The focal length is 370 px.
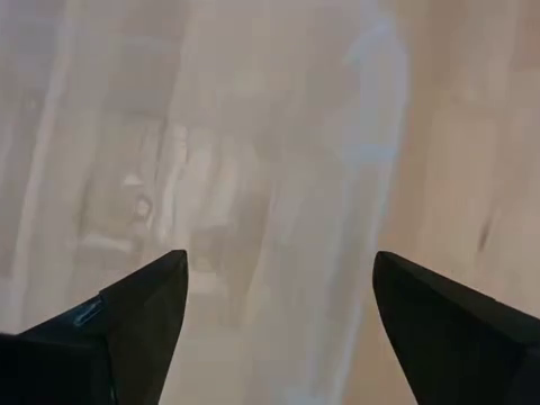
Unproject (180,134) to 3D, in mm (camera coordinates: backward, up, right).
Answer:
(-258, 49, -65)

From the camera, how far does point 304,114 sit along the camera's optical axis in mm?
263

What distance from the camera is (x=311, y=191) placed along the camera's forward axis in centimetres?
26.3

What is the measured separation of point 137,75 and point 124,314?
0.763ft

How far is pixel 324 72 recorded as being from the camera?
0.27 m

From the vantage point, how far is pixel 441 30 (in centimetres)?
27.0

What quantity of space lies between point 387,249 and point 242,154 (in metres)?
0.12

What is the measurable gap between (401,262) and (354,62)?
0.21 m

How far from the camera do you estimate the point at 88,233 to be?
25.2cm

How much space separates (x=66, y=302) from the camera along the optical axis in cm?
25.0

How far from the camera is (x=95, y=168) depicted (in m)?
0.25

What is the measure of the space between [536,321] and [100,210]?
252 mm

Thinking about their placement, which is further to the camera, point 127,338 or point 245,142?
point 245,142

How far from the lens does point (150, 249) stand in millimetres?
255

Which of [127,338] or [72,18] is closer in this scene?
[127,338]

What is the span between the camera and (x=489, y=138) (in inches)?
10.66

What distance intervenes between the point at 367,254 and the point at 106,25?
0.824 ft

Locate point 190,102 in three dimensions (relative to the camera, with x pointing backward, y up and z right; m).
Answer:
(-0.259, 0.072, -0.057)

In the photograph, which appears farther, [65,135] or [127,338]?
[65,135]

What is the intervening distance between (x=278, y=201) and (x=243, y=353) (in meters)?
0.11

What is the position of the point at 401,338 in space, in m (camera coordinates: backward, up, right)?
(-0.092, -0.033, 0.032)
